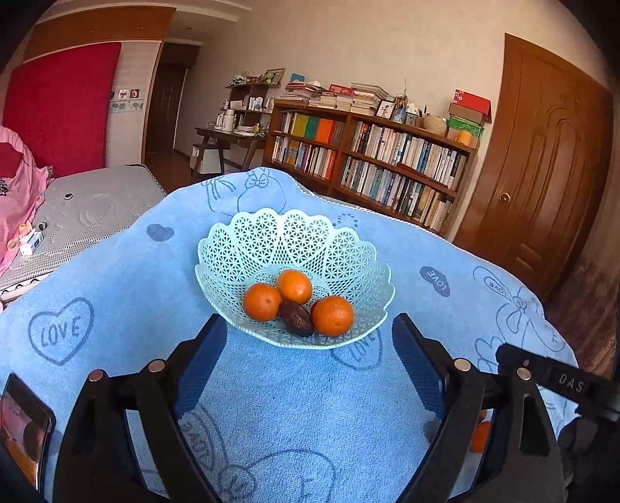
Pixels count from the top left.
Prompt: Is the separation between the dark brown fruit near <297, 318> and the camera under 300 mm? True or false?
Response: True

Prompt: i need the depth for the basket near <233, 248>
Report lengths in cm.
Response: 29.1 cm

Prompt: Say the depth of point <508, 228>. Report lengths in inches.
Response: 40.7 in

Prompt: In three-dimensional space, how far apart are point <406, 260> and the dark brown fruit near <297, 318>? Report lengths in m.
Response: 0.279 m

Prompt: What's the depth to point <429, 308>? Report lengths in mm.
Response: 313 mm

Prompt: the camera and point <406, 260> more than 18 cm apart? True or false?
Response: True

